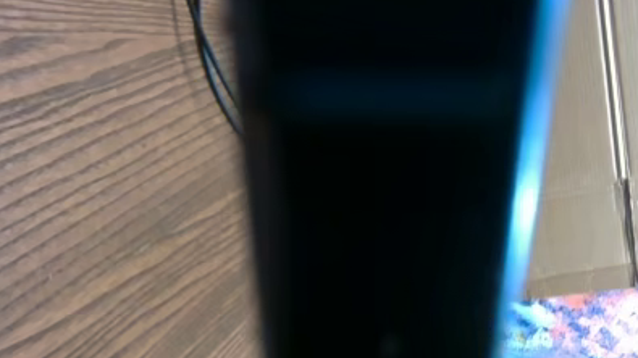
Comparing pixel (176, 13) with pixel (162, 324), the object at greater depth is pixel (176, 13).
The range offset of pixel (624, 299) beyond pixel (215, 163) is 0.550 meters.
Measured from the camera, the closer of pixel (154, 278) and pixel (10, 253) is pixel (10, 253).
Along the camera's viewing axis, pixel (120, 326) is 0.280 meters out.
Pixel (10, 253) and pixel (215, 163) are 0.187 meters apart.
The Euclidean distance from pixel (624, 299) to pixel (154, 278) measures 0.958 meters.
